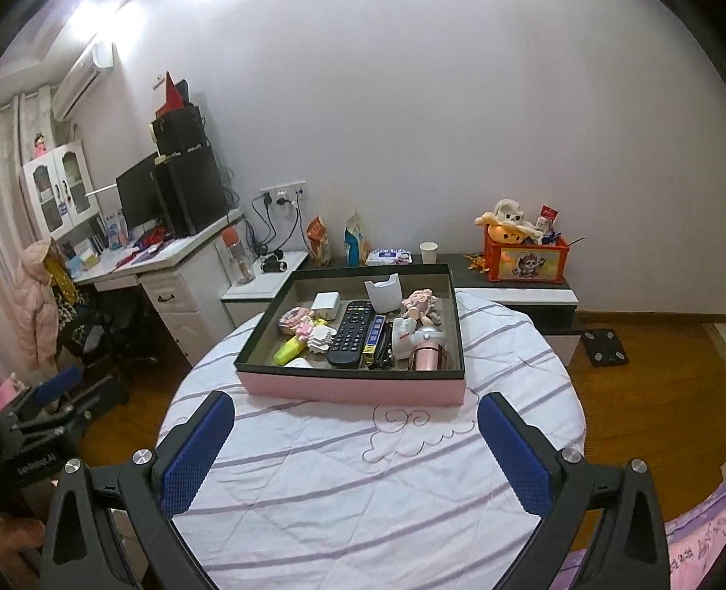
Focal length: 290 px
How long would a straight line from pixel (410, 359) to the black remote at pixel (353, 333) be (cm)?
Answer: The segment joining pixel (410, 359) and the black remote at pixel (353, 333) has a length of 10.5 cm.
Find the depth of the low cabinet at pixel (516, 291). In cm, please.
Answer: The estimated depth of the low cabinet at pixel (516, 291) from the camera is 98.2 cm.
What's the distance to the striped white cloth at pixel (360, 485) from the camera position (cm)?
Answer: The camera depth at the striped white cloth at pixel (360, 485) is 24.5 cm.
